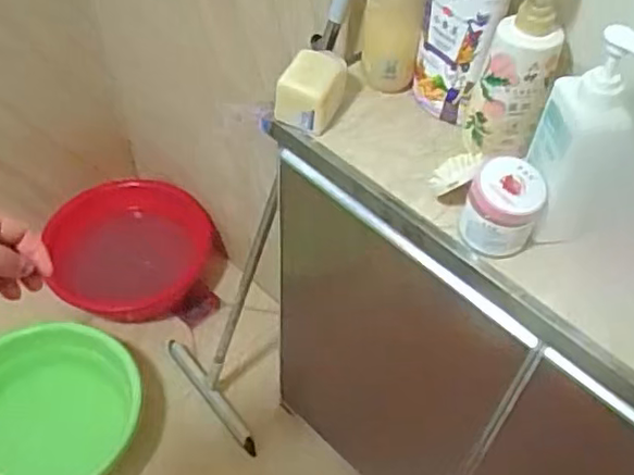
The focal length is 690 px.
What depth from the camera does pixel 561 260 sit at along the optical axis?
695 mm

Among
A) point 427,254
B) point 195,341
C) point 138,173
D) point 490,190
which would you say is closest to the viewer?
point 490,190

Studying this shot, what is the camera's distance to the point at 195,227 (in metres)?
1.665

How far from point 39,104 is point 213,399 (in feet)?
2.410

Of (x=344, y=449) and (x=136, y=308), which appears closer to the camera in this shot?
(x=344, y=449)

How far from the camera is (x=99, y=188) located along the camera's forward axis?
1.661 meters

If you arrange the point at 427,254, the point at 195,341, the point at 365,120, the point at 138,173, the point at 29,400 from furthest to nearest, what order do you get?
the point at 138,173 → the point at 195,341 → the point at 29,400 → the point at 365,120 → the point at 427,254

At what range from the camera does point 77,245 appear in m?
1.578

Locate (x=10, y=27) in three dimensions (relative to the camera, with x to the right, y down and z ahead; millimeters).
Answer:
(-589, -404, 1346)

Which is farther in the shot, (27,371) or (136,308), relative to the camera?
(136,308)

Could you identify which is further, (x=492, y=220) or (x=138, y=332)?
(x=138, y=332)

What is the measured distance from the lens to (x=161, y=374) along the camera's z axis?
149.6cm

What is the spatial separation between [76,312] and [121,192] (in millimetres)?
307

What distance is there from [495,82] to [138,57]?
1014 mm

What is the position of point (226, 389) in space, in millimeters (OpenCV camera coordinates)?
(-188, 320, 1453)

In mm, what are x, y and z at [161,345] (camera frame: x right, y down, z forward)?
(-341, 237, 1528)

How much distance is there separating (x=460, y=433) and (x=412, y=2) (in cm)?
87.7

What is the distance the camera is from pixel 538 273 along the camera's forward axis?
0.698 metres

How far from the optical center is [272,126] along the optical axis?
796mm

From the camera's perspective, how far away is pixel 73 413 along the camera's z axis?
1.307m

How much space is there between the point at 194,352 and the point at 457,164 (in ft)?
3.133

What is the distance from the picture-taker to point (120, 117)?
1.623 m

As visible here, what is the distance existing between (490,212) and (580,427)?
748 millimetres
